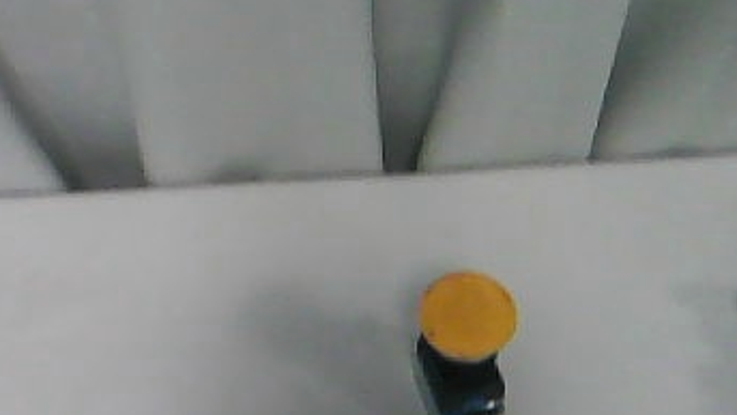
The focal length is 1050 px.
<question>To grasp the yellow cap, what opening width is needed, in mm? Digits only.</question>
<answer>37</answer>
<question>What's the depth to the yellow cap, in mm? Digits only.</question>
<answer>414</answer>
